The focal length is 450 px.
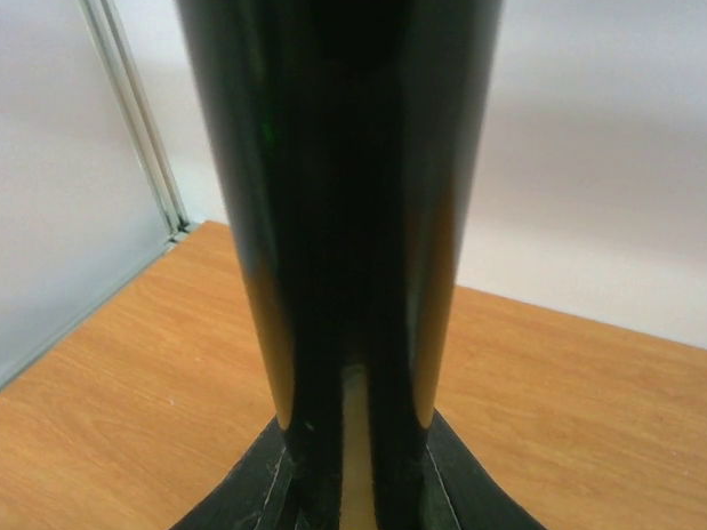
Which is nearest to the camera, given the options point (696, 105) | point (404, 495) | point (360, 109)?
point (360, 109)

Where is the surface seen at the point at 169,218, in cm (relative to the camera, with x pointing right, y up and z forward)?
(-32.4, 8.1, 78.9)

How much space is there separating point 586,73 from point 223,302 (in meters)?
0.50

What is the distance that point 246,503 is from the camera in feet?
0.18

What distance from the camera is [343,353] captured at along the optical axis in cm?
6.3

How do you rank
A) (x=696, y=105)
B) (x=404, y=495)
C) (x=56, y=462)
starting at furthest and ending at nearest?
(x=56, y=462)
(x=696, y=105)
(x=404, y=495)

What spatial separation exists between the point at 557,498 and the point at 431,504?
1.380ft

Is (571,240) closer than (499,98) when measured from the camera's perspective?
No

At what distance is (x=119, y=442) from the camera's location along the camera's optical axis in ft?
1.54

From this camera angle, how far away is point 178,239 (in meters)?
0.79

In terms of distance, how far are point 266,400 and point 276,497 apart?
46.3 centimetres

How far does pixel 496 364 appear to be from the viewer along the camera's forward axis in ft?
1.70

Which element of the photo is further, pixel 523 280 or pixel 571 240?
pixel 523 280

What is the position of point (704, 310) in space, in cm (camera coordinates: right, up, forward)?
(39.1, -5.0, 49.4)

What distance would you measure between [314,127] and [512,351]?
21.01 inches

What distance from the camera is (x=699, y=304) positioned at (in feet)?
1.62

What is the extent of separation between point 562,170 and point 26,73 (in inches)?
24.80

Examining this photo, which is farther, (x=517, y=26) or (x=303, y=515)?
(x=517, y=26)

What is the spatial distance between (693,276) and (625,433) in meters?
0.18

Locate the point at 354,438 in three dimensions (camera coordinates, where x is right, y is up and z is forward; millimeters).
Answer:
(0, -27, 69)

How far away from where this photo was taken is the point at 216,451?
456 mm

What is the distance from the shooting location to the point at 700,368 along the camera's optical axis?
19.73 inches

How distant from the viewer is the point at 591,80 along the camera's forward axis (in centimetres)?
40.9
